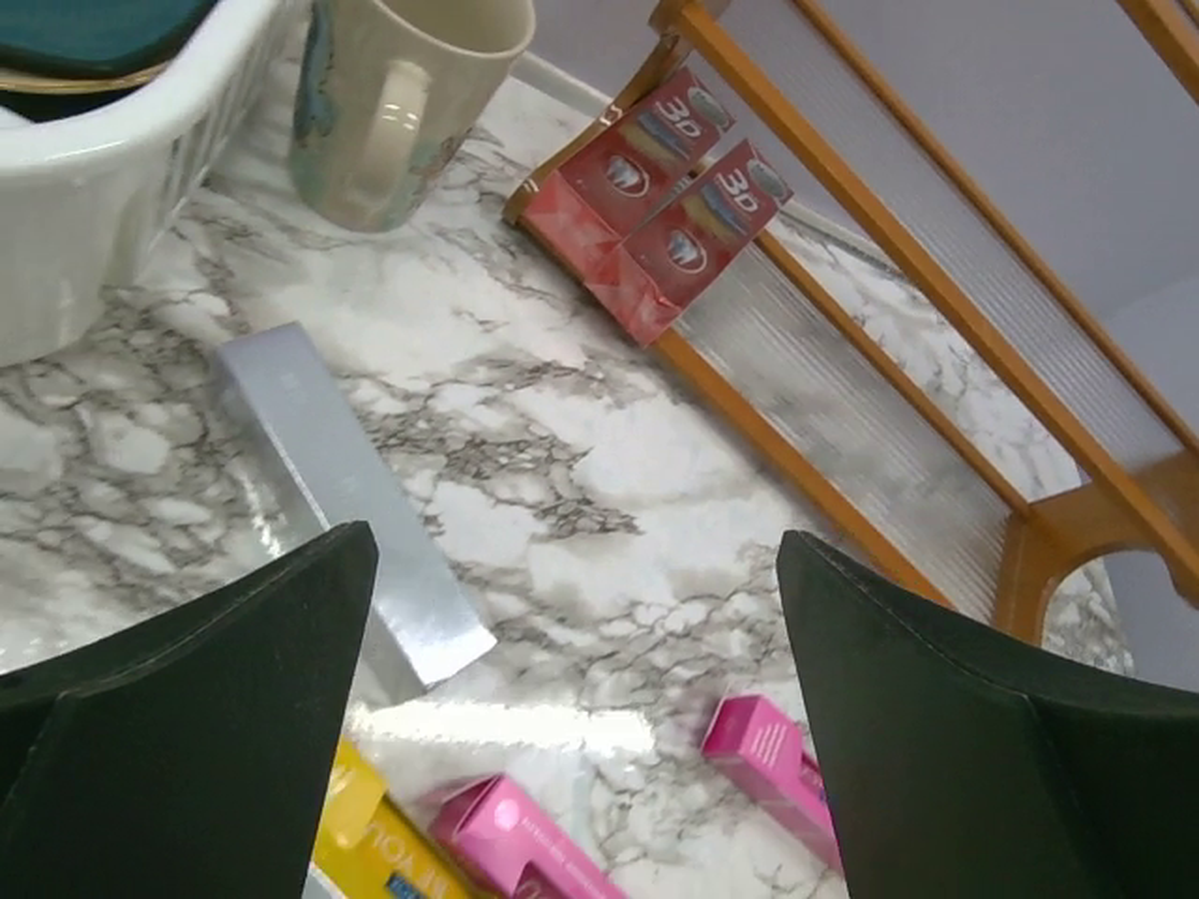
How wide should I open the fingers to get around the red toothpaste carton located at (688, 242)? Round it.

It's about 5 cm across.

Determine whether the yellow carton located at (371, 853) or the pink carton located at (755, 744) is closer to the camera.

That would be the yellow carton.

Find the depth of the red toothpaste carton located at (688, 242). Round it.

Somewhere near 46 cm.

